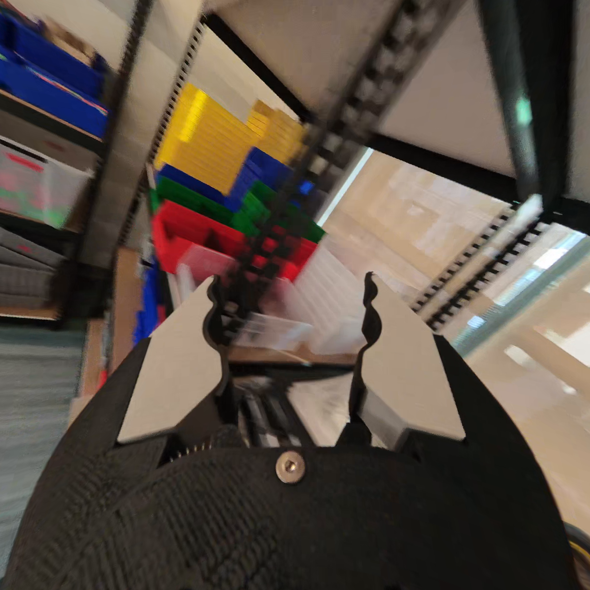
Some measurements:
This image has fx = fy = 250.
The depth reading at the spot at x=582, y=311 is 54 cm.
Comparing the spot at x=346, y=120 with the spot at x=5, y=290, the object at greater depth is the spot at x=5, y=290.
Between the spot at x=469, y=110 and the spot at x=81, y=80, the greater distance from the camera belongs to the spot at x=81, y=80.
